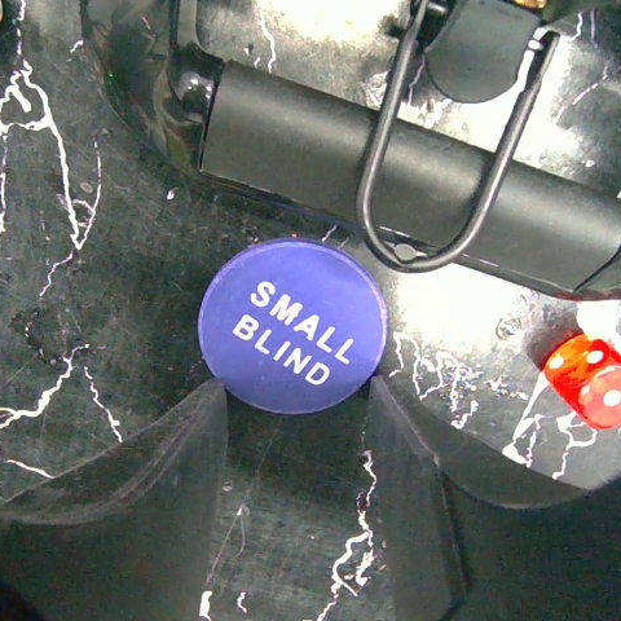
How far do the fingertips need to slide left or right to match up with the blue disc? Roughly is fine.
Approximately 5 millimetres to the right.

